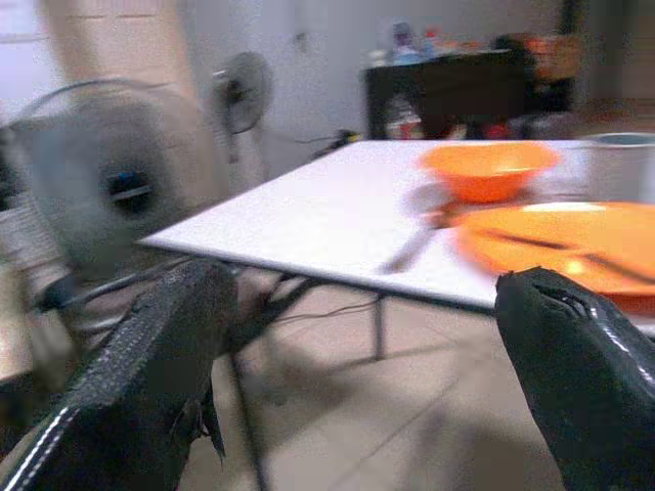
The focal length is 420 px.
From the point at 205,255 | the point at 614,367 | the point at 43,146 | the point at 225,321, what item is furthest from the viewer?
the point at 43,146

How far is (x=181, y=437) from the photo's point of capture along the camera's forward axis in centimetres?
7.0

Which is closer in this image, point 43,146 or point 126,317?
point 126,317

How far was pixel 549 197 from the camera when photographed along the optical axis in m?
0.59

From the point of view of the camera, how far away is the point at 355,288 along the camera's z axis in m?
0.43

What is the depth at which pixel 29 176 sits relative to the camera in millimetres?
837

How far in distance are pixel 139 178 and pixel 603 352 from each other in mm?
961

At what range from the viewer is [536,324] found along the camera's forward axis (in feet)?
0.27

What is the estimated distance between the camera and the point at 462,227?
19.55 inches

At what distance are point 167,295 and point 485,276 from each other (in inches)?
15.04

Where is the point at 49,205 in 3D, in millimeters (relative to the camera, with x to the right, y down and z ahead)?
(-577, -86, 856)

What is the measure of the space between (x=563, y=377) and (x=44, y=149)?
1.01 metres

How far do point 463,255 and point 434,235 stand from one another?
5.8cm

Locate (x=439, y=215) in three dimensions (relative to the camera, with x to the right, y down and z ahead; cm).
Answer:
(14.7, -4.2, 55.8)

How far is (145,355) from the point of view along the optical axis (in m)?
0.06

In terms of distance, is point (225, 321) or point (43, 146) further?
point (43, 146)

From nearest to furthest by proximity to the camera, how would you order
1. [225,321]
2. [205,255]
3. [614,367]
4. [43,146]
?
[614,367], [225,321], [205,255], [43,146]

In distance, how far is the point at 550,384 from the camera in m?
0.08

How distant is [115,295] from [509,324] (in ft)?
3.50

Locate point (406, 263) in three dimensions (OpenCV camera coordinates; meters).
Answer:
(0.084, 0.019, 0.453)

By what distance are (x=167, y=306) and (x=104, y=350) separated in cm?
1.2

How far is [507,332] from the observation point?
0.307ft

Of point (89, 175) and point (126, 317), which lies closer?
point (126, 317)
